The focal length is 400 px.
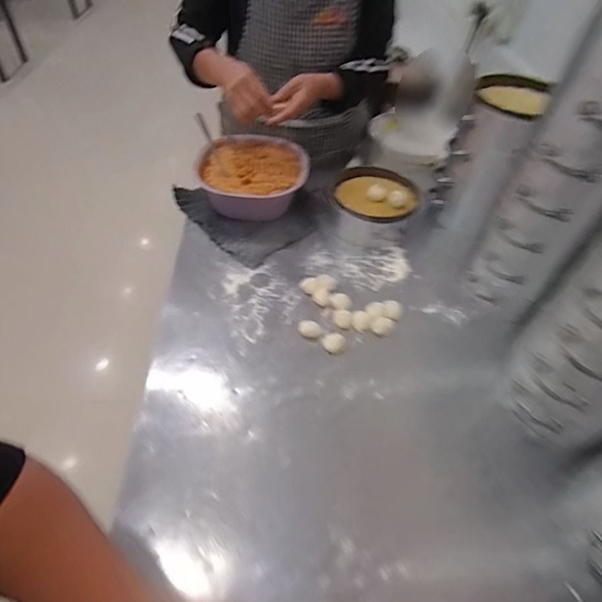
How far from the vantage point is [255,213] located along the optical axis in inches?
33.78

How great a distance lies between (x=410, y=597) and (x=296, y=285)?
19.24 inches

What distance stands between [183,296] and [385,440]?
16.13 inches

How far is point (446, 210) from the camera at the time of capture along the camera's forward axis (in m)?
0.890

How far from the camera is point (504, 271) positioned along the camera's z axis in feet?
2.227

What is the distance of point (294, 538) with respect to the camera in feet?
1.593

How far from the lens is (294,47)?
94.0cm

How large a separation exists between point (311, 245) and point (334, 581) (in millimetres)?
572

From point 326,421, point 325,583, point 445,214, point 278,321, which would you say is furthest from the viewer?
point 445,214

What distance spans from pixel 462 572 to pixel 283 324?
0.416 meters

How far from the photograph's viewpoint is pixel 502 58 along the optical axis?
43.79 inches

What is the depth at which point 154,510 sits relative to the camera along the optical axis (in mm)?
491

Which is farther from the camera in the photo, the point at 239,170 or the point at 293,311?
the point at 239,170

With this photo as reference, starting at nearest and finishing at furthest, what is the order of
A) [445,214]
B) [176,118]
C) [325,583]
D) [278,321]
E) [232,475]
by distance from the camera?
[325,583], [232,475], [278,321], [176,118], [445,214]

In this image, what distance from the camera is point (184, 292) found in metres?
0.706

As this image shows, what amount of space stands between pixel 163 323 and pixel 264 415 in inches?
9.22

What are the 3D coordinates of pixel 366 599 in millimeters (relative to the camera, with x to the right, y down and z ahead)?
(73, 332, 446)

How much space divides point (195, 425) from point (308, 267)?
1.214 ft

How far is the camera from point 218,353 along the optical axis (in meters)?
0.639

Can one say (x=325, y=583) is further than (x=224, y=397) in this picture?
No

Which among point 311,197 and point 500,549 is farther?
point 311,197

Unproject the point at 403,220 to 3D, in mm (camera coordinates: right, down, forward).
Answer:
(207, -163, 808)

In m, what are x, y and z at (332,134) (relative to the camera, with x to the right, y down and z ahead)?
(0.085, -0.443, 1.066)
